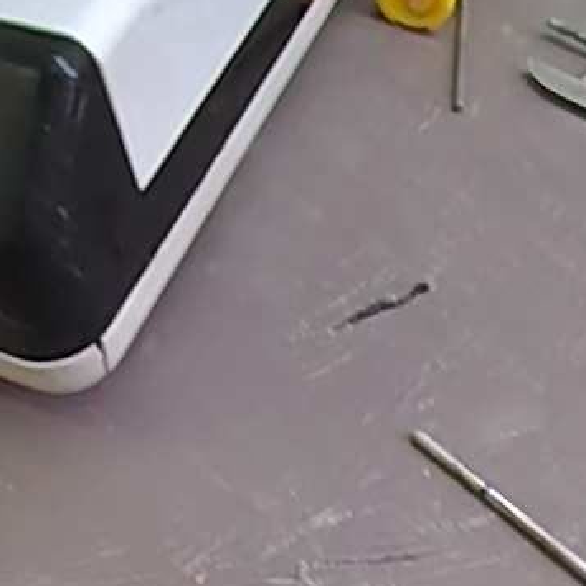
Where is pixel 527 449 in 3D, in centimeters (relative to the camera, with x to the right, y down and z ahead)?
(3.9, 2.6, 16.3)

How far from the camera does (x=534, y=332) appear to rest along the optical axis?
176 mm

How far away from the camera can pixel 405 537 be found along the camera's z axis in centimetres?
15.5

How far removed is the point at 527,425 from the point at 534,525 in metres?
0.018

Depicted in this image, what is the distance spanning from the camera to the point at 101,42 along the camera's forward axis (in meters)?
0.128

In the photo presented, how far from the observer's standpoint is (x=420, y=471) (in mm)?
161

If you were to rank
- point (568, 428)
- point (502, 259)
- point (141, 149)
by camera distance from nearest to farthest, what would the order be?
point (141, 149) → point (568, 428) → point (502, 259)

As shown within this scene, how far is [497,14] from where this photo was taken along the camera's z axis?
22.6 centimetres

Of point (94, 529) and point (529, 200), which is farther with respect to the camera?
point (529, 200)

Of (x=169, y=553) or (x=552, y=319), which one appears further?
(x=552, y=319)

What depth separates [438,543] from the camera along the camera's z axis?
155 millimetres

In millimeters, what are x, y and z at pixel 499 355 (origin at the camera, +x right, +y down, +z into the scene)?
(36, 11, 174)

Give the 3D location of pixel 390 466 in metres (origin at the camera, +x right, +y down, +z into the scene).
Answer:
(0.016, 0.028, 0.162)

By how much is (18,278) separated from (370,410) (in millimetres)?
66

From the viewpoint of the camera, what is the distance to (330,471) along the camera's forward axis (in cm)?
16.2

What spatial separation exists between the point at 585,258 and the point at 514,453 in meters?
0.043

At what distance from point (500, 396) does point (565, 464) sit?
1.6cm

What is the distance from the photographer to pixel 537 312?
0.178m

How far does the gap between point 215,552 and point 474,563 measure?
40 mm

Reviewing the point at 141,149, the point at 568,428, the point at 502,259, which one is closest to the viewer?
the point at 141,149

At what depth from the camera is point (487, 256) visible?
18.6 cm

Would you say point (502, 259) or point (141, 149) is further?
point (502, 259)

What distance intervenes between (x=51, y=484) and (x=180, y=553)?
26 mm
